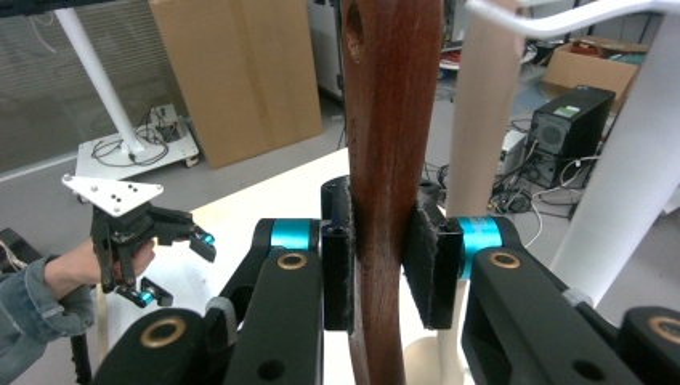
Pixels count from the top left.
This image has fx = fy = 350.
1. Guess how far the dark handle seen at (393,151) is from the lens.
0.08 meters
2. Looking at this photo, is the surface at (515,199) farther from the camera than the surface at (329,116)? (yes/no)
no
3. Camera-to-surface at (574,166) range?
1.54 meters
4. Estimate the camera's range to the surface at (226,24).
1.70 meters
